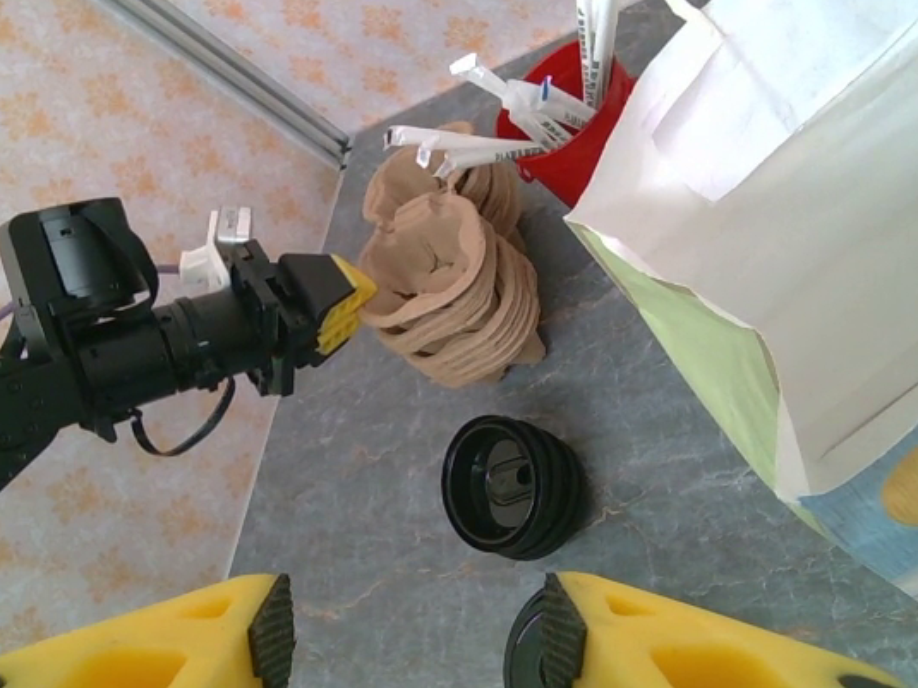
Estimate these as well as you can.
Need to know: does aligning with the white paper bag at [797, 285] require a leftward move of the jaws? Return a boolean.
false
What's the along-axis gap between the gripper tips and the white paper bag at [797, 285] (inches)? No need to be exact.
roughly 5 inches
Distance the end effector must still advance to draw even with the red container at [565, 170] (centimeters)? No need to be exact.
roughly 39 centimeters
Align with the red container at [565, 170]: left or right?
right
